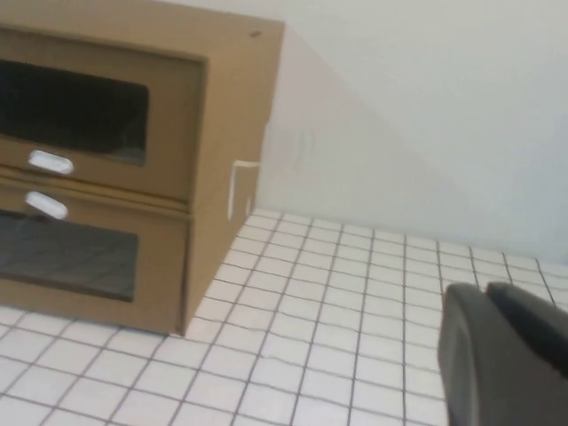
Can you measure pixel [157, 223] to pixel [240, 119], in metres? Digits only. 0.169
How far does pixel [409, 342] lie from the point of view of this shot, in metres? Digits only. 0.589
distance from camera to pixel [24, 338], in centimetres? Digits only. 52.3
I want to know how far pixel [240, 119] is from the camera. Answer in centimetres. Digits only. 60.0
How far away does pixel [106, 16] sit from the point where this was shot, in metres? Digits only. 0.560
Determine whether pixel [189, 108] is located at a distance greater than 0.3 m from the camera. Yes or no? yes
